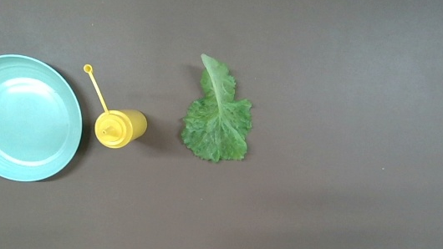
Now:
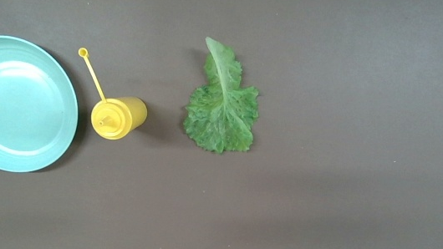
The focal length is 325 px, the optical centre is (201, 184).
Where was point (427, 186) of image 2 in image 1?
[415, 192]
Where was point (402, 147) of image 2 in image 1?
[389, 155]
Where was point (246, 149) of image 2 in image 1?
[241, 157]
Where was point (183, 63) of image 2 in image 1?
[180, 78]
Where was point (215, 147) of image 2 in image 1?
[211, 156]
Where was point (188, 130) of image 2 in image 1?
[186, 141]
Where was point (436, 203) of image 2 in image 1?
[425, 208]
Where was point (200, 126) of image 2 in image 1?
[197, 137]
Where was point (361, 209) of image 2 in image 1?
[353, 214]
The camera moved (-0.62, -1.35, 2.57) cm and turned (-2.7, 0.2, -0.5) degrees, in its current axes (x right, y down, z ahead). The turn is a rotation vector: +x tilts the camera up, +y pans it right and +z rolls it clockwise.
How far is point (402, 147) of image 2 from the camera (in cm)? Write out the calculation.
In image 1: (389, 155)
Lens distortion: small
Without the rotation = (389, 155) rotated by (2.7, -0.2, 0.5) degrees = (389, 141)
Disparity in x = 389 - 402 = -13 px
Pixels from centre = 389 - 201 = 188 px
Depth = (focal length * move right - pixels from centre * move ahead) / disparity = (325 * (-0.62) - 188 * 2.57) / (-13) = (-201.5 - 483.16) / (-13) = -684.66 / (-13) = 52.7 cm
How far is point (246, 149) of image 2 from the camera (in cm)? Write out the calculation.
In image 1: (241, 157)
Lens distortion: small
Without the rotation = (241, 157) rotated by (2.7, -0.2, 0.5) degrees = (240, 142)
Disparity in y = 142 - 149 = -7 px, too small to triangulate
Depth by eye: about 51.5 cm
